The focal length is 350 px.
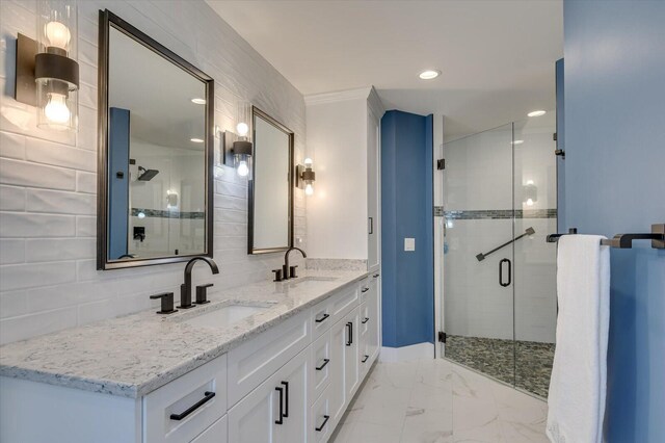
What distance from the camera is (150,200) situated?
1.51m

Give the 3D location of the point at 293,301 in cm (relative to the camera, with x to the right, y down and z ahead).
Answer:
(-18, 38, 168)

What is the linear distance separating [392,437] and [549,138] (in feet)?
10.9

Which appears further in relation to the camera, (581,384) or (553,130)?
(553,130)

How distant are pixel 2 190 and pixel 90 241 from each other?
0.30 meters

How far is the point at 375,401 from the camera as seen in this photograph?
8.57 ft

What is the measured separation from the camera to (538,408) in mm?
2537

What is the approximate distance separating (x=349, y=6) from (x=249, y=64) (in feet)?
2.48

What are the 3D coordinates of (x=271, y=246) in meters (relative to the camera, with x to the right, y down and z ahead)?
(-0.43, 0.18, 2.48)

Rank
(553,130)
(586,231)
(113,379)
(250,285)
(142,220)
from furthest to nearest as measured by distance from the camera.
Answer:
(553,130) > (250,285) > (142,220) > (586,231) > (113,379)

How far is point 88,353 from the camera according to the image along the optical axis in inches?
37.1

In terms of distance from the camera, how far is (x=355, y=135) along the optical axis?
120 inches

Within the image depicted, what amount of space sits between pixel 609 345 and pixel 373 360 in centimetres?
235

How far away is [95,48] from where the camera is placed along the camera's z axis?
127cm

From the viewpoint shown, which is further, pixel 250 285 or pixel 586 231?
pixel 250 285

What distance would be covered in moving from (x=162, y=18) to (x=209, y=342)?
1430 mm

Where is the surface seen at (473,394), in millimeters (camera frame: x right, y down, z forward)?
(1097, 1348, 2750)

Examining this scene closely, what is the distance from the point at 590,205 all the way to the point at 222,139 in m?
1.74

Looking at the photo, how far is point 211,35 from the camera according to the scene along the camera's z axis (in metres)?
1.90

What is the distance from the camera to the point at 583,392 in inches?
38.6

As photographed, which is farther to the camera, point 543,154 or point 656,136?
point 543,154

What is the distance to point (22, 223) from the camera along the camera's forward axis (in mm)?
1045

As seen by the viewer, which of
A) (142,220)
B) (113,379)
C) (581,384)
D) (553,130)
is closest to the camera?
(113,379)
